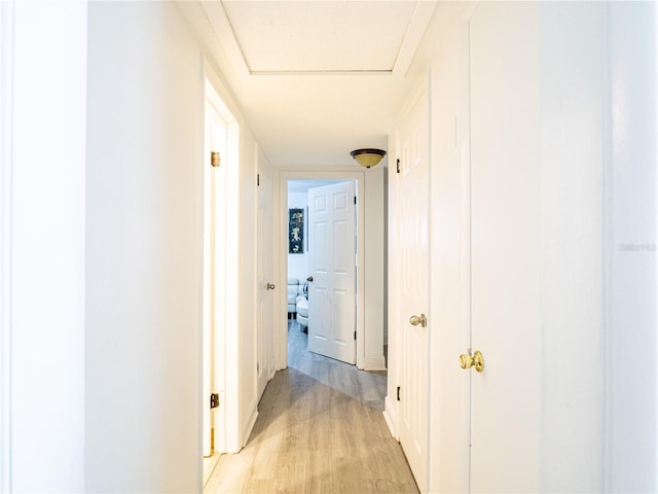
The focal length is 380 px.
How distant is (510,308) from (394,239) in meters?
1.74

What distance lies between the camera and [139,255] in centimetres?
107

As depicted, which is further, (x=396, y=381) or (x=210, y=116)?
(x=396, y=381)

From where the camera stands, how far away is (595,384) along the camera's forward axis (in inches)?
29.5

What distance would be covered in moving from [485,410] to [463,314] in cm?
32

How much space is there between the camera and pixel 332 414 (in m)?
2.94

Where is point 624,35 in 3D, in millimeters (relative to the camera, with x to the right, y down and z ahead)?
(544, -389, 691)

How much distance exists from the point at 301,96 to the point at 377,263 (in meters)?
2.37

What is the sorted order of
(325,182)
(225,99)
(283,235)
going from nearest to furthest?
(225,99)
(283,235)
(325,182)

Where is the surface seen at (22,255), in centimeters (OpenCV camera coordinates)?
(-38, 1, 46)

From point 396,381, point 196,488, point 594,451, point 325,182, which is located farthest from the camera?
point 325,182

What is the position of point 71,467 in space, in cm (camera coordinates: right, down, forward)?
(-38, 33, 56)

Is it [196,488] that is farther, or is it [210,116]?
[210,116]

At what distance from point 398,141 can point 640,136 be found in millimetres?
1978

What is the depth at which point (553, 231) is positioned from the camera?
802 millimetres

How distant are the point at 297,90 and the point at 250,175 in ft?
2.81

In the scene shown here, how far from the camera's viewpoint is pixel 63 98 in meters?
0.52

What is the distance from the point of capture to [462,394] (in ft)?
4.36

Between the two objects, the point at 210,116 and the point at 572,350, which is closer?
the point at 572,350

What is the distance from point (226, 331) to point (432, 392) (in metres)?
1.26

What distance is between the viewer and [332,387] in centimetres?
352

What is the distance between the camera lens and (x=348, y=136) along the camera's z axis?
297 cm

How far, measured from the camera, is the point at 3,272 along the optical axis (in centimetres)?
45
